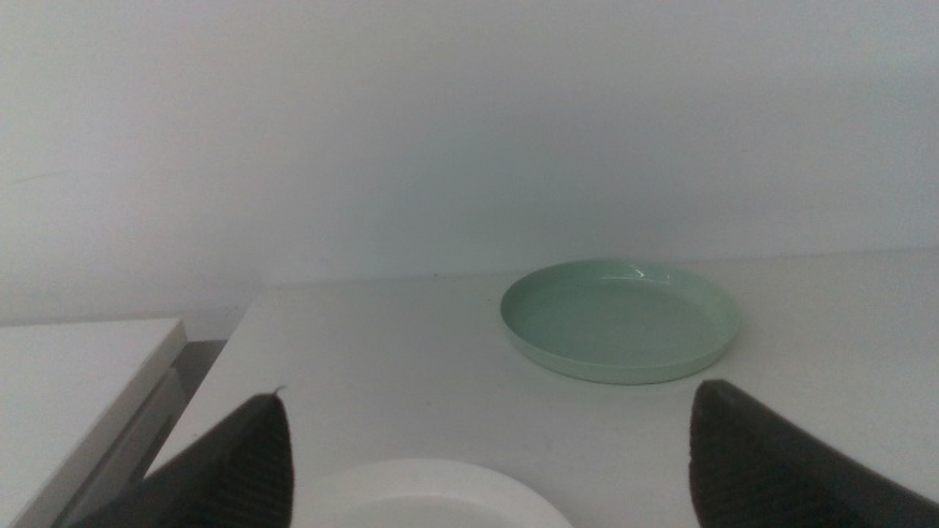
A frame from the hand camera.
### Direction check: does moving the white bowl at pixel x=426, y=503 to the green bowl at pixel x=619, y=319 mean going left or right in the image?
Right

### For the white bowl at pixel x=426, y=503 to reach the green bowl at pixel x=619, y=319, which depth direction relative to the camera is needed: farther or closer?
Farther

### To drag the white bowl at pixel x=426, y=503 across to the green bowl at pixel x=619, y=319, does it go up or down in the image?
Up

